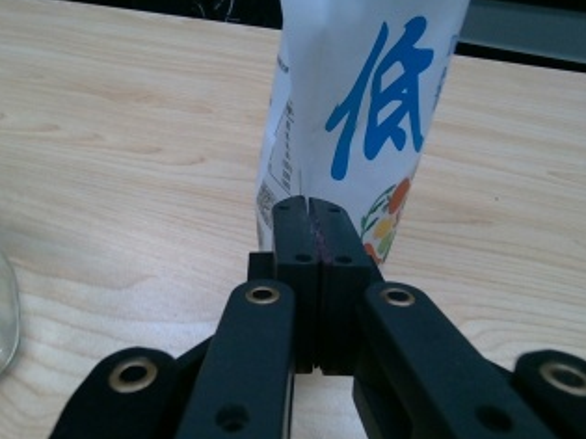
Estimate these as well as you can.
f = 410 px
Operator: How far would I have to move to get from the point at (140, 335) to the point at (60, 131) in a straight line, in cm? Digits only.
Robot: 18.6
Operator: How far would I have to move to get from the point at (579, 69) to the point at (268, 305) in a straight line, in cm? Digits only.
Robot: 165.9
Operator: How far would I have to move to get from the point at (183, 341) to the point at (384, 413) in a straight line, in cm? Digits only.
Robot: 12.6
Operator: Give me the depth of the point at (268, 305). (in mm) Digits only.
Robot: 69
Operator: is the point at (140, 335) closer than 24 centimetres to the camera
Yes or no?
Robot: Yes
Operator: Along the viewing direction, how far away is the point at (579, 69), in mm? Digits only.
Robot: 1348
